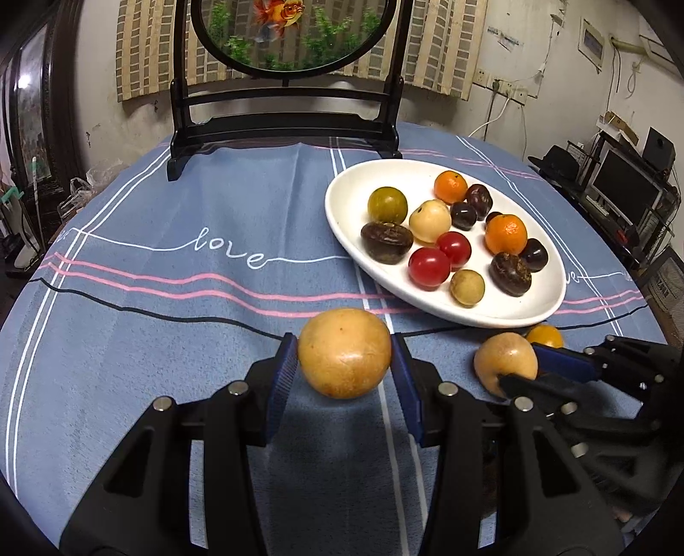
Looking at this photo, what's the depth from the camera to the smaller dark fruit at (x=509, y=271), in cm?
About 19.1 centimetres.
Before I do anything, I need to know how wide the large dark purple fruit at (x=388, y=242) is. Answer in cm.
Somewhere near 3.8 centimetres.
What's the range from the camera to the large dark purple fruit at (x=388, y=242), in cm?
About 19.6 centimetres from the camera.
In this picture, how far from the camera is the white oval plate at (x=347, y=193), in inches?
Roughly 10.1 inches.
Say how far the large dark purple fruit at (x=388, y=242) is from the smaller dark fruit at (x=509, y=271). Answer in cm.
That's roughly 10.9 centimetres.
